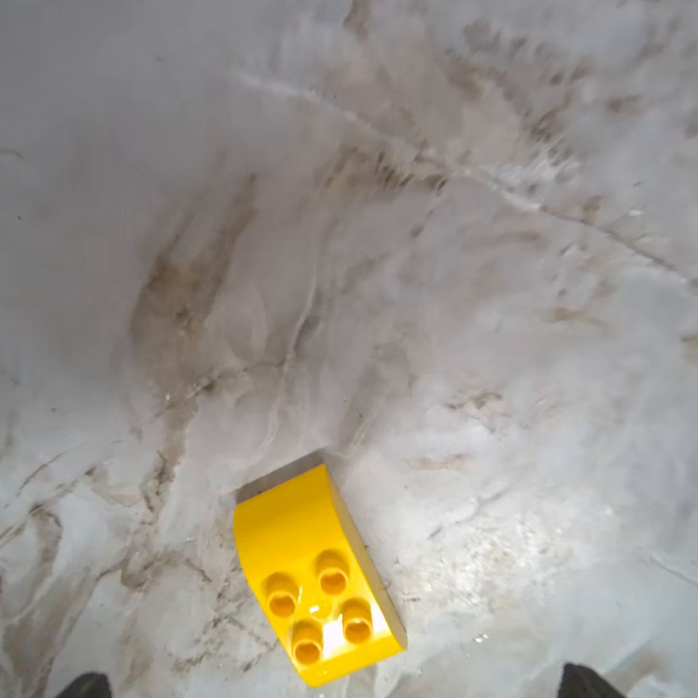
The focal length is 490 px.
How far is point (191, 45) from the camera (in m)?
0.129
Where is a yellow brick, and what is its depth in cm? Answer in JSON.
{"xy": [315, 577], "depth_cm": 14.2}
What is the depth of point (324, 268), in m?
0.141
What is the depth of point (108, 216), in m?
0.139
